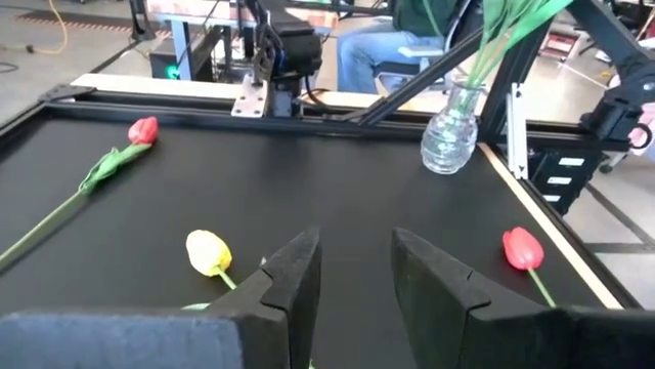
Up or down from the gripper's aim in the wrist cam: how far to the green stem at <18, 247> in meters?
Answer: down: 0.105 m
What lateral offset do the fingertips have to make up to be aligned with the green stem at <18, 247> in meters?
Answer: left: 0.307 m
By how much should the gripper move forward to bring its tips level with the green stem at <18, 247> in meters?
Answer: 0.177 m
